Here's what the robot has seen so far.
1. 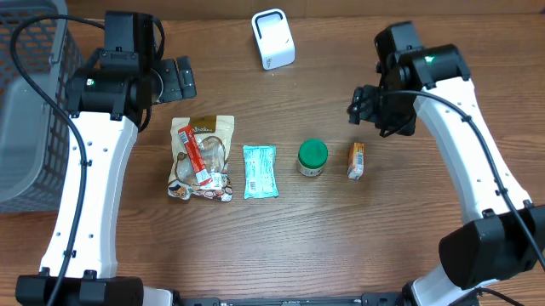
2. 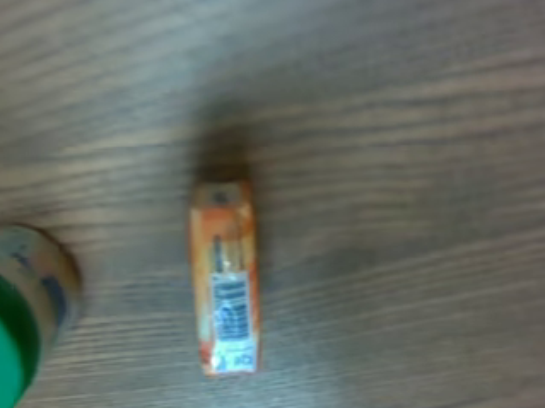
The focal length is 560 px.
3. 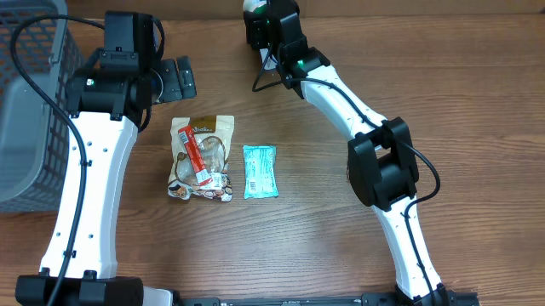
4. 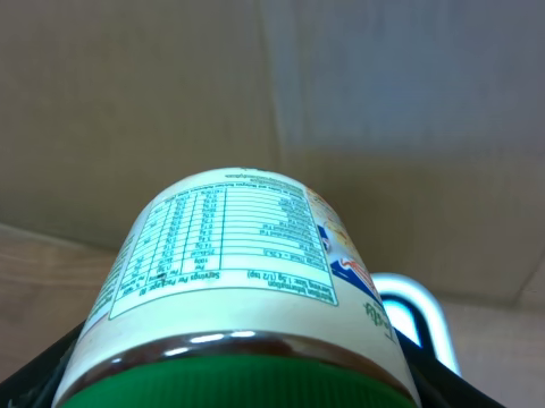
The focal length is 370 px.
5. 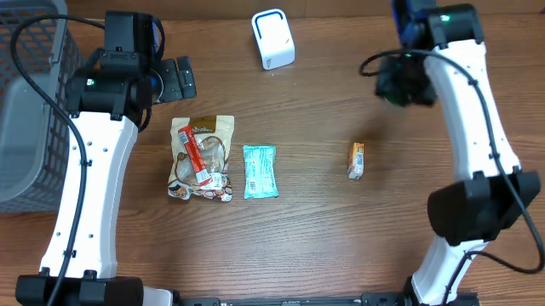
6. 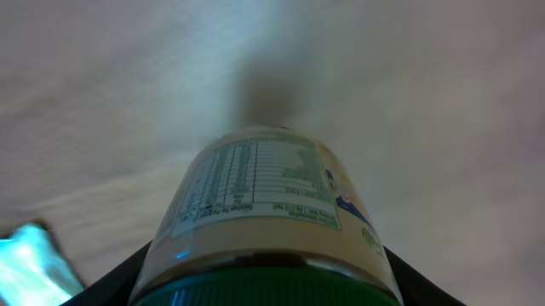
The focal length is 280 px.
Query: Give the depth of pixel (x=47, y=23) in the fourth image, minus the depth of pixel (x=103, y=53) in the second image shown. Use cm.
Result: -5.9 centimeters
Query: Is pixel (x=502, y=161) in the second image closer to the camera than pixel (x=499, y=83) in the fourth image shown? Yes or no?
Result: no
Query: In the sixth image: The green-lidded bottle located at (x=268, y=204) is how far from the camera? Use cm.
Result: 6.5 centimeters
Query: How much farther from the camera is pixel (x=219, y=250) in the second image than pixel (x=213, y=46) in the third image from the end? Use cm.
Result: 3.9 centimeters
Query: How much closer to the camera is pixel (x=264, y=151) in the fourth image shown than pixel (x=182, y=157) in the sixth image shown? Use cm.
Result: 7.2 centimeters
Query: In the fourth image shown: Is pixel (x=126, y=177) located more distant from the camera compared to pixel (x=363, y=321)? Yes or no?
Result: yes
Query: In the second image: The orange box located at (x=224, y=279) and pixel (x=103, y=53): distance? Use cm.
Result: 11.6 centimeters
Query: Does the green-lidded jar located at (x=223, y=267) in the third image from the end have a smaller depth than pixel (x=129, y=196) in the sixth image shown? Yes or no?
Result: yes
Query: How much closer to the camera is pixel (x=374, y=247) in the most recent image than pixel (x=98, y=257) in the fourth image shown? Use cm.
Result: 26.4 centimeters
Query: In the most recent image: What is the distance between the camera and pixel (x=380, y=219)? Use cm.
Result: 31.7 centimeters
